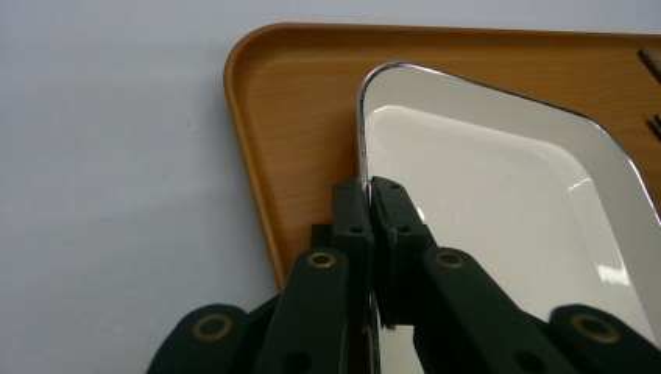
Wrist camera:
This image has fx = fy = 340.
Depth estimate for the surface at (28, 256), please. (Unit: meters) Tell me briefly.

Estimated at 0.091 meters.

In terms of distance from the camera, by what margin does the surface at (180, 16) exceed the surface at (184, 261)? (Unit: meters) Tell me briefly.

By about 0.038 meters.

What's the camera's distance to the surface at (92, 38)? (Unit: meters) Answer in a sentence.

Its depth is about 0.124 meters.

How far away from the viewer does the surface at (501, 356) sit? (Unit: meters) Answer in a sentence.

It's about 0.047 meters away.

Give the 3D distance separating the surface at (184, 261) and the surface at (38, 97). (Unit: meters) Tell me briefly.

approx 0.073 meters

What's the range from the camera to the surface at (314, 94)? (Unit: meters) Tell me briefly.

Roughly 0.143 meters from the viewpoint.

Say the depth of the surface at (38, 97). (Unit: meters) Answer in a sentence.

I'd estimate 0.109 meters.

